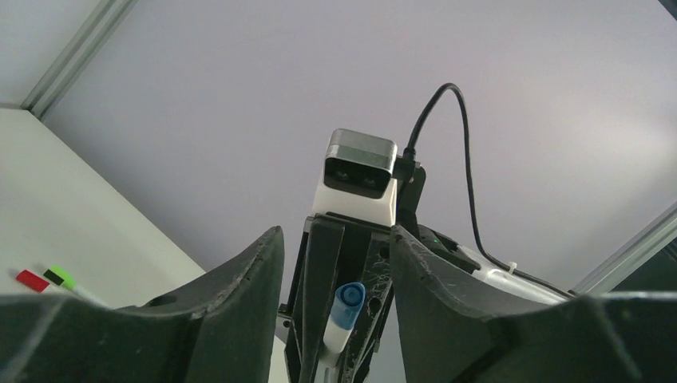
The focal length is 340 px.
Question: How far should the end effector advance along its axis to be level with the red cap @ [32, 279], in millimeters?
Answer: Around 90 mm forward.

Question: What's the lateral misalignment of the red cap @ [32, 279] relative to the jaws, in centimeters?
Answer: That's 34.9 cm to the left.

